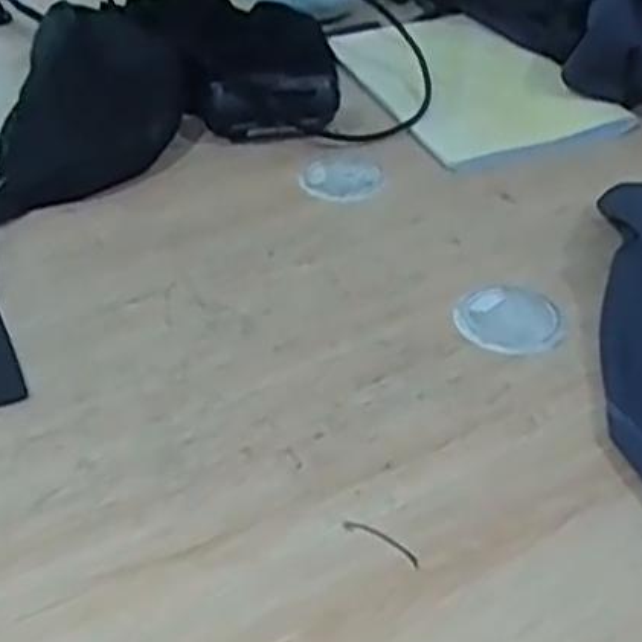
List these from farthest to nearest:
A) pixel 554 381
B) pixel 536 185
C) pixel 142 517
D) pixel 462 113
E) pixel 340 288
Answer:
1. pixel 462 113
2. pixel 536 185
3. pixel 340 288
4. pixel 554 381
5. pixel 142 517

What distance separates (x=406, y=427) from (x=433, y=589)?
105mm

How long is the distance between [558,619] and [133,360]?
0.919 feet

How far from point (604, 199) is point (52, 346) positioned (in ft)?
1.288

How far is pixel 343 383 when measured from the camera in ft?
1.887

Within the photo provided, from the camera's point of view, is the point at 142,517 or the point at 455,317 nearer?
the point at 142,517

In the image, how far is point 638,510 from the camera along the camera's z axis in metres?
0.502

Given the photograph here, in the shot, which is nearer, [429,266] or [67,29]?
[429,266]

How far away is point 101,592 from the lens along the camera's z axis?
18.20 inches

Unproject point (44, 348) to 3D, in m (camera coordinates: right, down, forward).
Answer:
(-0.166, 0.017, 0.595)

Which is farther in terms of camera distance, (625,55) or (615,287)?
(625,55)

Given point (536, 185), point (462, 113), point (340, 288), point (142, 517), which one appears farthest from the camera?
point (462, 113)

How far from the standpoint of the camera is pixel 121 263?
26.41 inches

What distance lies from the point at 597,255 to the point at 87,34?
436 mm

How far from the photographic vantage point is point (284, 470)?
0.525m

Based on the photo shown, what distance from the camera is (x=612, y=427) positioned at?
540 millimetres

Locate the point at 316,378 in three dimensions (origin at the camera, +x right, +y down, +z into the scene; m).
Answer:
(-0.003, 0.033, 0.580)

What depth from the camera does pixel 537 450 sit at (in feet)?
1.761

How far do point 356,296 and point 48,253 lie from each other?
21.6 centimetres

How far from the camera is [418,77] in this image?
864mm

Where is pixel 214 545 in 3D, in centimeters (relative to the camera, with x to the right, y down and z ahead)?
(-5.2, 10.8, 48.5)

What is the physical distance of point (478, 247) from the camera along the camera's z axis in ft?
2.249

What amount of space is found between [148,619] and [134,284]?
25.7 cm
